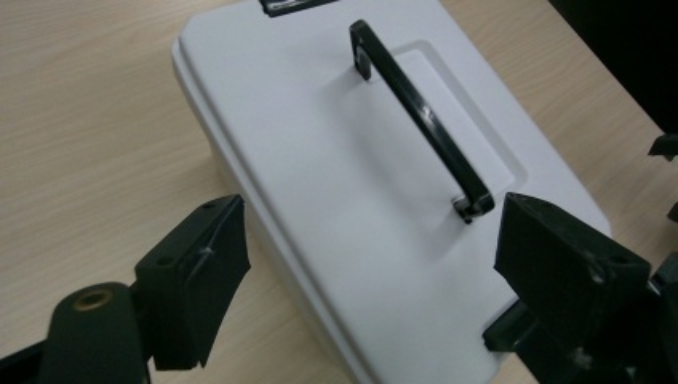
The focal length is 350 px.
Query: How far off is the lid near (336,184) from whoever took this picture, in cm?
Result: 17.8 centimeters
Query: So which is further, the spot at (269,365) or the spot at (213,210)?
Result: The spot at (269,365)
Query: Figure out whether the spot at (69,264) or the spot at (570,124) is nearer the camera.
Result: The spot at (69,264)
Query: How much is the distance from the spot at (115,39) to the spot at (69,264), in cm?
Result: 20.7 centimeters
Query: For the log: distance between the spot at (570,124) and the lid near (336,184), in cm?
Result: 41.9 centimeters
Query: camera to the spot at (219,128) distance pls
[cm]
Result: 18.0 centimeters
